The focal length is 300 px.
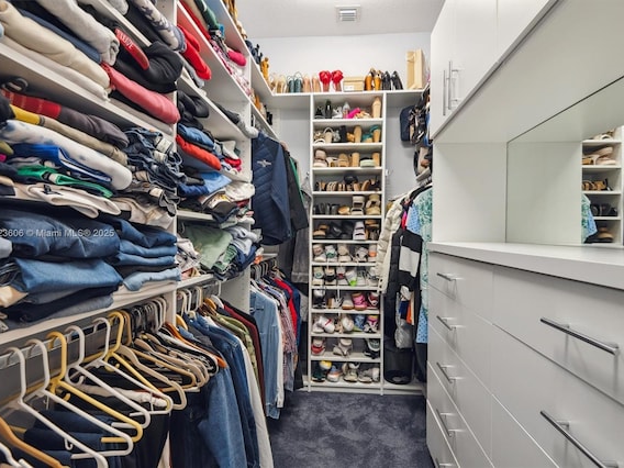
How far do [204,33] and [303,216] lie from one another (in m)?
1.07

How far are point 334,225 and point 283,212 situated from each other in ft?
2.71

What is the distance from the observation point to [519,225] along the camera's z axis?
1455mm

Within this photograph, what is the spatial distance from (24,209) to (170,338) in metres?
0.47

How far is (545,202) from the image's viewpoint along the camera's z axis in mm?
1357

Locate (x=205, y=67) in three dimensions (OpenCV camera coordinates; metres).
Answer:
(-0.39, -0.61, 1.13)

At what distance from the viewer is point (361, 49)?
2567mm

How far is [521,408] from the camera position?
2.32 ft

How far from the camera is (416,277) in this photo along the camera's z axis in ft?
5.98

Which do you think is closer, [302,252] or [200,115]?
[200,115]

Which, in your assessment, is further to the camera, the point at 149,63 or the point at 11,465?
the point at 149,63

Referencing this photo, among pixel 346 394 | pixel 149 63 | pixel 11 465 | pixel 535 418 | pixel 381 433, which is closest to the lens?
pixel 11 465

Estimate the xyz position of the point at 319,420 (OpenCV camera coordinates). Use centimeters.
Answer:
(5, 118, 192)

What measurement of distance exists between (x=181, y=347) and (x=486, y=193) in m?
1.49

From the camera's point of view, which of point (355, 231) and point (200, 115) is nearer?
point (200, 115)

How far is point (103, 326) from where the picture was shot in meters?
0.81

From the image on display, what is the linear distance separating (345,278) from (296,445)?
44.9 inches

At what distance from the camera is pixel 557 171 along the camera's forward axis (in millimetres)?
1321

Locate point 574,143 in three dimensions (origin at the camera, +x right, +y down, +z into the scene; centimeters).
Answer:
(111, -38, 123)

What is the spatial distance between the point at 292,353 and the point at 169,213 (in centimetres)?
136

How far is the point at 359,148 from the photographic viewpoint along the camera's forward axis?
2457mm

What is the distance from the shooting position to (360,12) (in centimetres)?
227

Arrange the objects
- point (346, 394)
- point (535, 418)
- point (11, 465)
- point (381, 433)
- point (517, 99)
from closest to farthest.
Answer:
point (11, 465) < point (535, 418) < point (517, 99) < point (381, 433) < point (346, 394)
